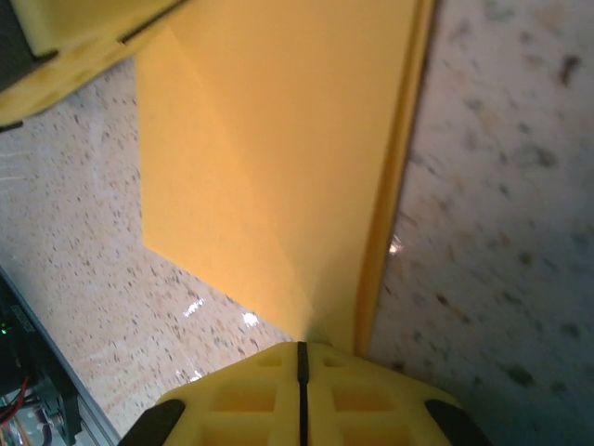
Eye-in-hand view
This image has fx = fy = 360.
Camera-wise, point [137, 382] or point [40, 253], which is closer?
Answer:
Point [137, 382].
What's the camera depth reading for point [99, 277]?
Answer:
About 18.2 cm.
Out of point [419, 268] and point [184, 100], which is closer in?
Answer:
Point [419, 268].
Does the gap between the lens and point [380, 421] exceed 2 cm? (Y/N)
Answer:
Y.
Depth to point [17, 45], please.
Answer:
About 6.6 cm.
